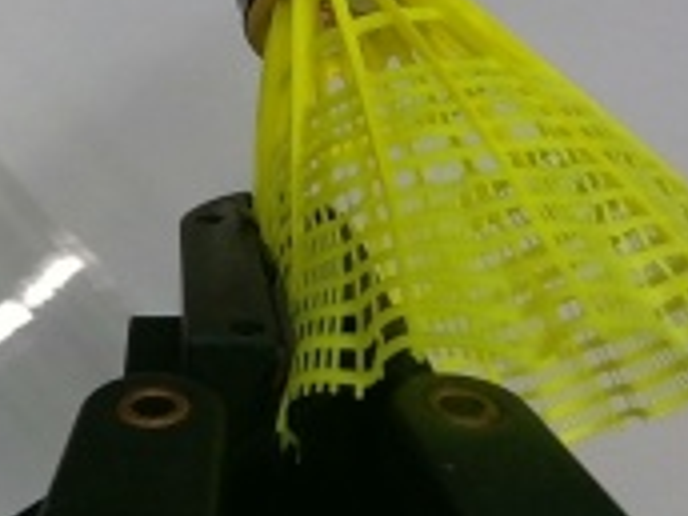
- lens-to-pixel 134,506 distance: 61 millimetres.
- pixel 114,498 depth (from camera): 61 millimetres.
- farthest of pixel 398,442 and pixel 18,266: Pixel 18,266.
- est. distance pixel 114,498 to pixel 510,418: 34 millimetres.
